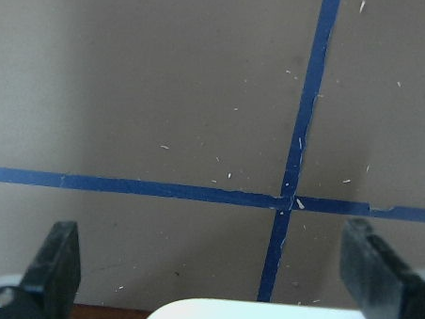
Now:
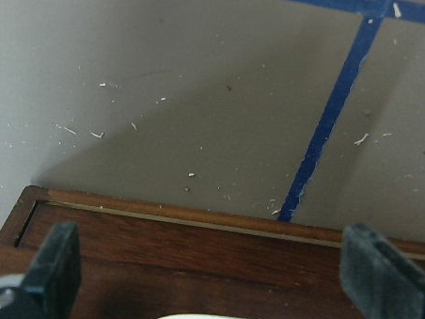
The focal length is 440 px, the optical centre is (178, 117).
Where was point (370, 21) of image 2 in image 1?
[282, 213]
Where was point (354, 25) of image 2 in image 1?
[269, 217]
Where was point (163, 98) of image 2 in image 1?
[121, 286]
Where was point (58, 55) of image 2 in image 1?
[28, 258]
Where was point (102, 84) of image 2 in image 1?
hidden
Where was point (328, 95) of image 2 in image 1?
[261, 273]
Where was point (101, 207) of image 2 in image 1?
out of view
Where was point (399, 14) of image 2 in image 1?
[302, 206]
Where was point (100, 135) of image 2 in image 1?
out of view
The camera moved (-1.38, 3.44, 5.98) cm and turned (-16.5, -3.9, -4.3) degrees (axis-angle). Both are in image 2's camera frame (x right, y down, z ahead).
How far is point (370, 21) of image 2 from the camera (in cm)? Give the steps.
Match in image 1: (282, 213)
Lens distortion: small
With the camera's turn undone = (282, 213) rotated by (16.5, 3.9, 4.3) degrees = (309, 94)
Parallax in y = 94 - 21 = 73 px
Pixels from centre = 94 - 117 = -23 px
Depth = (focal length * move down - pixels from centre * move ahead) / parallax = (440 * 3.44 - (-23) * 5.98) / 73 = (1513.6 - (-137.54)) / 73 = 1651.14 / 73 = 22.6 cm
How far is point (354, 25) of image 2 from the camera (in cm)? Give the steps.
Match in image 1: (269, 217)
Lens distortion: small
With the camera's turn undone = (269, 217) rotated by (16.5, 3.9, 4.3) degrees = (295, 97)
Parallax in y = 97 - 25 = 72 px
Pixels from centre = 97 - 117 = -20 px
Depth = (focal length * move down - pixels from centre * move ahead) / parallax = (440 * 3.44 - (-20) * 5.98) / 72 = (1513.6 - (-119.6)) / 72 = 1633.2 / 72 = 22.7 cm
